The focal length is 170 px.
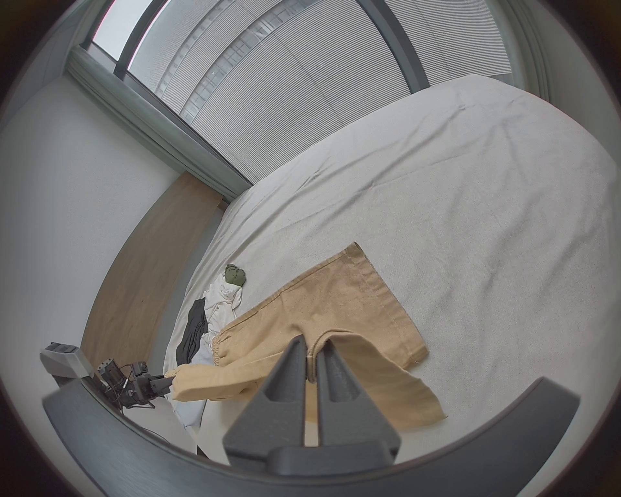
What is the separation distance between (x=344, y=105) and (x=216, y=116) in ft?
2.814

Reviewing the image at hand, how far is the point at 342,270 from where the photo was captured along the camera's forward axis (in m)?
0.318

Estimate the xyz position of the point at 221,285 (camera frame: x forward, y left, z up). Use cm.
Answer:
(53.8, 31.3, -12.5)

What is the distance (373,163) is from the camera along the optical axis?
1.441 feet

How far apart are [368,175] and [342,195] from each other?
9.3 centimetres

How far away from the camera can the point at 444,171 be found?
280 mm

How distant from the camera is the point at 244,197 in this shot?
1.149 meters

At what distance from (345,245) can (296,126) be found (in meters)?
0.977

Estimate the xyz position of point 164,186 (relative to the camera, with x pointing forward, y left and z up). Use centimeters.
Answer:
(95.8, 108.3, 46.4)

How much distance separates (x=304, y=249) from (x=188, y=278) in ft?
3.042

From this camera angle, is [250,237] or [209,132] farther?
[209,132]

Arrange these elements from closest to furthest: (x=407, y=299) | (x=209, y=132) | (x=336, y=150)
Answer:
(x=407, y=299) < (x=336, y=150) < (x=209, y=132)

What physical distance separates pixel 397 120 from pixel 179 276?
4.546 ft

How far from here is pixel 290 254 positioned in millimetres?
451

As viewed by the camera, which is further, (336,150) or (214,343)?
(336,150)

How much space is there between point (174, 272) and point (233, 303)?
2.294ft

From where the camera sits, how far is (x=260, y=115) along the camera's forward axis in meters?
0.877

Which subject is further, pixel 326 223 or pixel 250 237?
pixel 250 237

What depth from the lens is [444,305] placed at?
18.4cm

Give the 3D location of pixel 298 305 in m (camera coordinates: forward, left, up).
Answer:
(0.338, 0.025, -0.116)

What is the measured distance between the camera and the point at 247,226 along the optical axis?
30.09 inches

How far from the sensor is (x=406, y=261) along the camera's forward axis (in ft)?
0.830

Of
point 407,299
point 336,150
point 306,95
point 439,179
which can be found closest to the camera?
point 407,299
